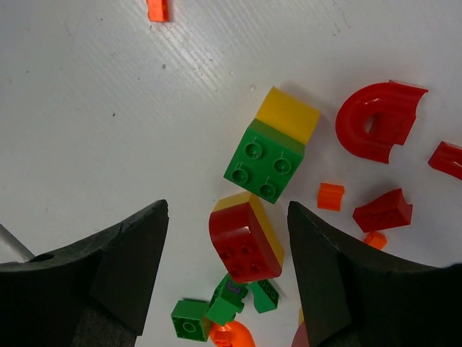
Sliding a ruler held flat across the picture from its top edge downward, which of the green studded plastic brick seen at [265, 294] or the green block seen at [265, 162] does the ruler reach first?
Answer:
The green block
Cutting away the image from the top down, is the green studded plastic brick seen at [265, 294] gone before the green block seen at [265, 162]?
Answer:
No
